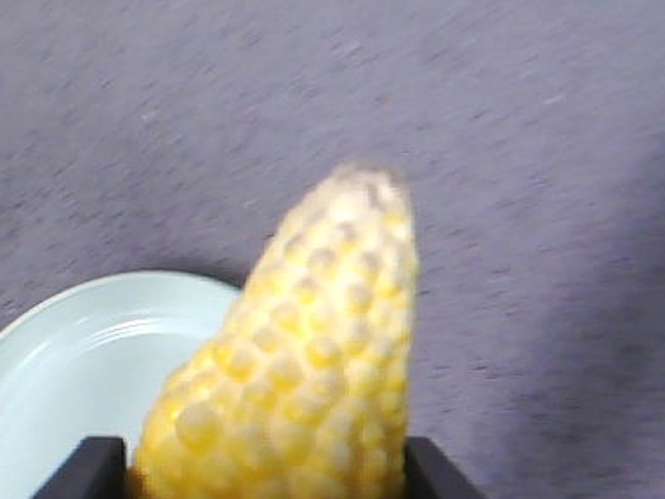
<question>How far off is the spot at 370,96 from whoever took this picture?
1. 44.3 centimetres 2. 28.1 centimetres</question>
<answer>1.</answer>
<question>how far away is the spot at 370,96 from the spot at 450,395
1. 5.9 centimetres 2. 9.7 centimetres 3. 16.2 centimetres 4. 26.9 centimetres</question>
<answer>3.</answer>
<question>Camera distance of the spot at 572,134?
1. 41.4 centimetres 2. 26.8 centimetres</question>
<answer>1.</answer>
